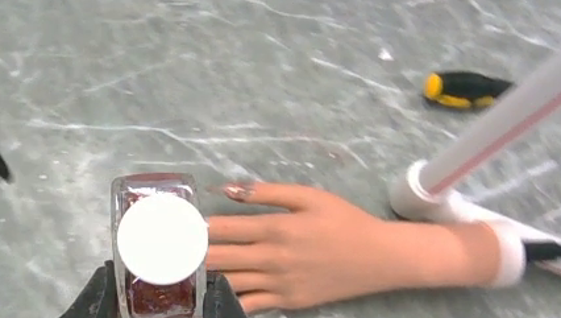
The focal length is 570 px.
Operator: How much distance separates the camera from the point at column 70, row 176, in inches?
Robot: The depth is 16.4 in.
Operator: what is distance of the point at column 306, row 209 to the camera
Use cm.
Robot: The camera is 41.0 cm from the point at column 306, row 209.
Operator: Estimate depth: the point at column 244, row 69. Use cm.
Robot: Depth: 49.7 cm.
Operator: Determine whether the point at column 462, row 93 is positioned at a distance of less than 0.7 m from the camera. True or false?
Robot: true
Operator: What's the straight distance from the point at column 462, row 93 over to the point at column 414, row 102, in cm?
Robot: Somewhere around 3.9 cm.
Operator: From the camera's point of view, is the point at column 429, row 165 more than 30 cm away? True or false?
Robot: true
